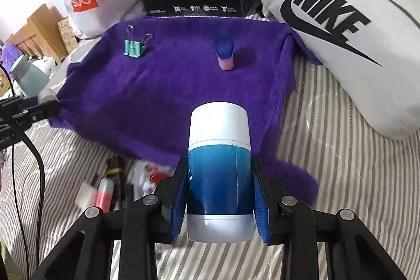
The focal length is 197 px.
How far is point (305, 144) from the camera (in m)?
0.180
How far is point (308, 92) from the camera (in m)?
0.212
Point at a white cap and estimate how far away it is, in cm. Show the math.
Location: (220, 125)
Opposite edges: (190, 126), (248, 126)
Size in the image = 248 - 190 = 58 px
True size ≈ 3.2 cm
Distance = focal length * true size / size in the image = 197 * 3.2 / 58 = 10.9 cm
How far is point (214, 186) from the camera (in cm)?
8.9
